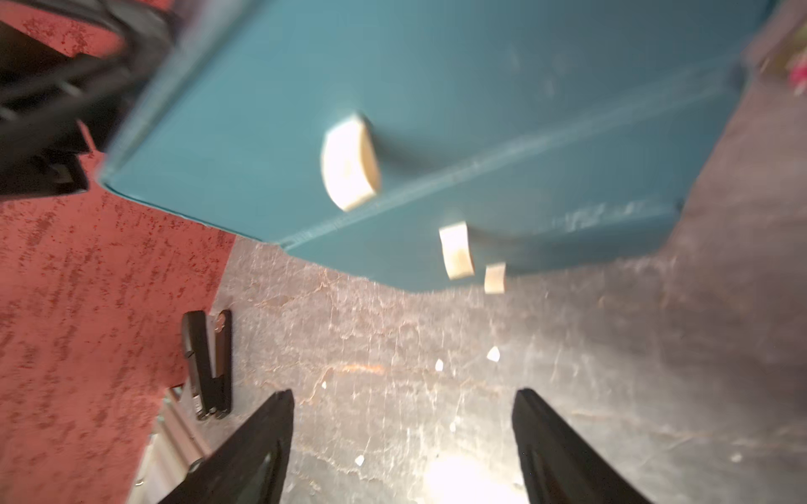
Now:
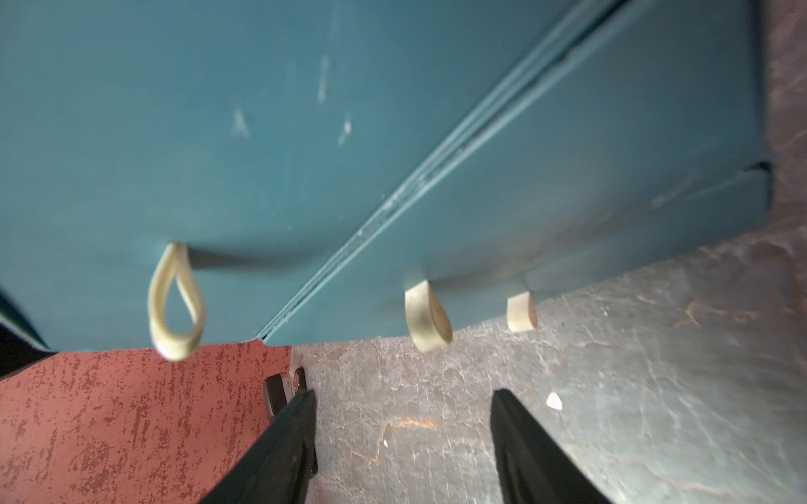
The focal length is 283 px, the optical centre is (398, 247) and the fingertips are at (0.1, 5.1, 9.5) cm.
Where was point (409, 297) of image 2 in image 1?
[445, 235]
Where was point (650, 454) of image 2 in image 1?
[554, 392]
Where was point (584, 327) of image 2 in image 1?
[528, 303]
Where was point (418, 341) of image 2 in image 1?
[451, 269]
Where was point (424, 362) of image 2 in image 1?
[382, 317]
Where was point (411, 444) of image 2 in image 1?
[353, 386]
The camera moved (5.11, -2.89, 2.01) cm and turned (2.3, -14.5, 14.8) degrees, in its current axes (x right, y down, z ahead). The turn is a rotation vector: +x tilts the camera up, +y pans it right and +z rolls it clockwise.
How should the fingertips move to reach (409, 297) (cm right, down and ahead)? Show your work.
Match in image 1: (445, 235)
Lens distortion: small
Without the rotation = (445, 235) rotated by (-2.3, 14.5, -14.8) degrees = (519, 224)
Shift in x = 519 - 409 = 110 px
Pixels from centre = 519 - 398 = 121 px
Depth = (focal length · move right - pixels from centre · move ahead) / shift = (283 · 5.11 - 121 · 2.01) / 110 = (1446.13 - 243.21) / 110 = 1202.92 / 110 = 10.9 cm
Right of the camera = (x - centre x) · depth / focal length = (409 - 398) · 10.9 / 283 = 0.4 cm
Down from the camera = (y - centre y) · depth / focal length = (297 - 247) · 10.9 / 283 = 1.9 cm
From the fingertips = (right, down, depth) - fingertips = (0.4, 1.9, 10.9) - (0.1, 5.1, 9.5) = (0.3, -3.2, 1.4) cm
If I closed now, would that point be between the fingertips? no
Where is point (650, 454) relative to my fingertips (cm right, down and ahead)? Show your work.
Match in image 1: (554, 392)
Lens distortion: small
Without the rotation = (554, 392) rotated by (-2.3, 14.5, -14.8) degrees = (716, 375)
Shift in y = 375 - 454 = -79 px
Pixels from centre = 375 - 247 = 128 px
Depth = (focal length · move down - pixels from centre · move ahead) / shift = (283 · (-2.89) - 128 · 2.01) / (-79) = (-817.87 - 257.28) / (-79) = -1075.15 / (-79) = 13.6 cm
Right of the camera ≈ 12.1 cm
Down from the camera ≈ 9.3 cm
From the fingertips = (right, down, depth) - fingertips = (12.1, 9.3, 13.6) - (0.1, 5.1, 9.5) = (12.0, 4.2, 4.1) cm
If I closed now, would that point be between the fingertips? no
